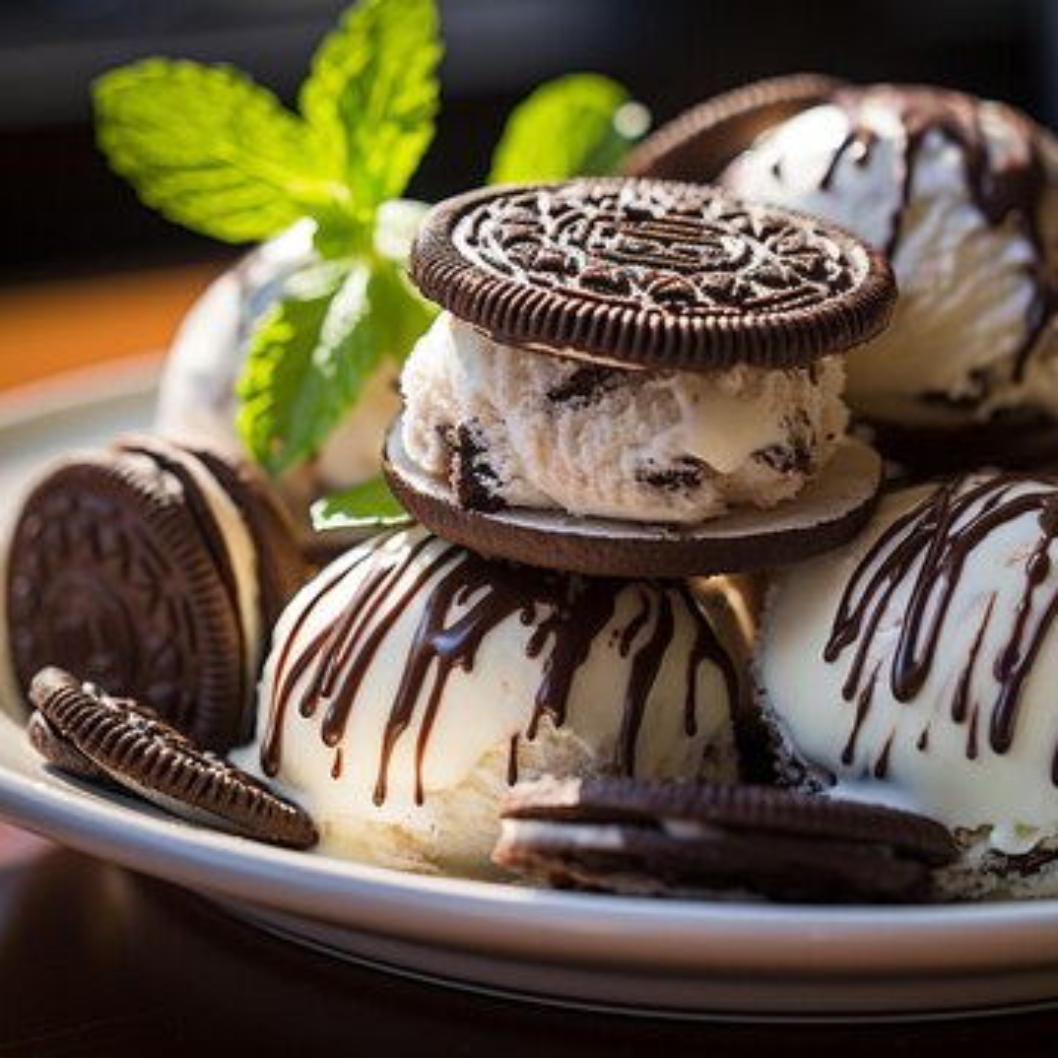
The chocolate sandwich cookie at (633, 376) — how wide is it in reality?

~4.0 cm

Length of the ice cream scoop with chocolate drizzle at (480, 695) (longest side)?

~4.5 cm

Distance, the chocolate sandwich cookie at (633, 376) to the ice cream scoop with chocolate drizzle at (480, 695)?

~3.3 cm

